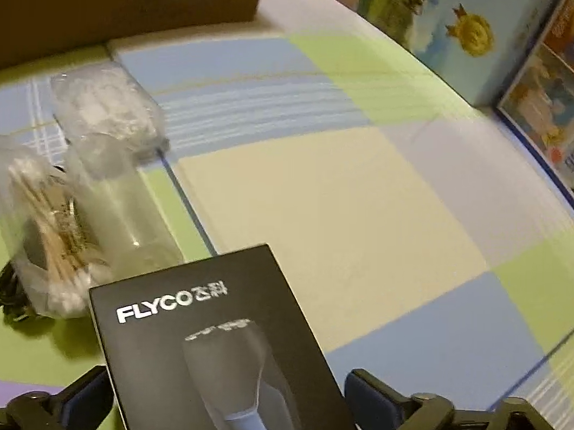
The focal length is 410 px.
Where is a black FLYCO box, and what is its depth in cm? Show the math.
Position in the image: (208, 362)
Opposite edges: (122, 414), (322, 354)
Apparent span = sqrt((322 - 122)^2 + (414 - 354)^2) = 209 px
True span: about 6.1 cm
Depth = focal length * true span / apparent span = 410 * 6.1 / 209 = 12.0 cm
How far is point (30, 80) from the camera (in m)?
0.261
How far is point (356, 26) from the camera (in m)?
0.391
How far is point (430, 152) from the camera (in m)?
0.280
